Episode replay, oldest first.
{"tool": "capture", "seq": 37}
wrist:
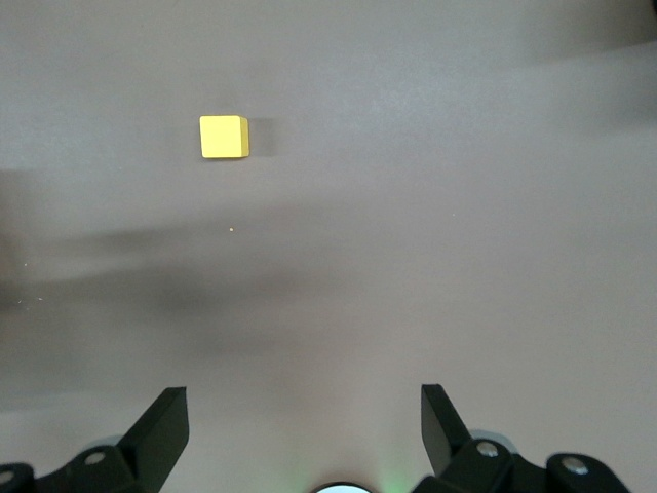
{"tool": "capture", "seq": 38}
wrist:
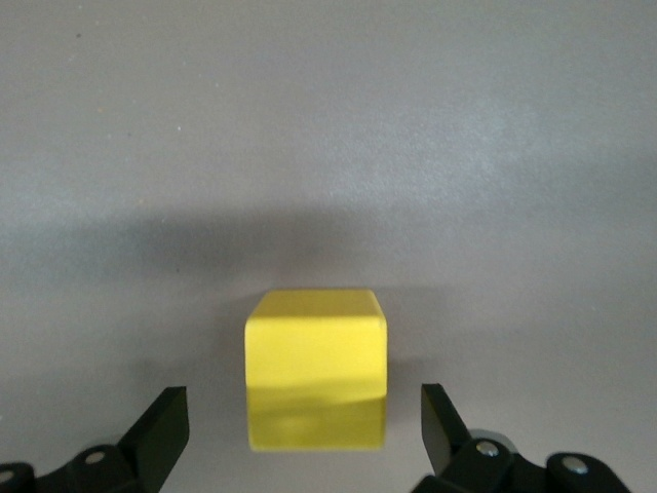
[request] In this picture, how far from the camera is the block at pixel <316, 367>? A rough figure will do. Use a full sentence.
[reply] In this image, the depth of the block at pixel <316, 367> is roughly 14 centimeters.
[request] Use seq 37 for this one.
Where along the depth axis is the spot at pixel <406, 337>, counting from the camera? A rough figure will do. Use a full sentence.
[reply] The camera sees the spot at pixel <406, 337> at a depth of 60 centimeters.
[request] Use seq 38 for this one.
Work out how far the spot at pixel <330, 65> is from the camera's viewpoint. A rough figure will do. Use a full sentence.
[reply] The scene depth at the spot at pixel <330, 65> is 18 centimeters.
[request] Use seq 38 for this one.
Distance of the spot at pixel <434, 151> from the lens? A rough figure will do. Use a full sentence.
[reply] In camera coordinates, the spot at pixel <434, 151> has a depth of 18 centimeters.
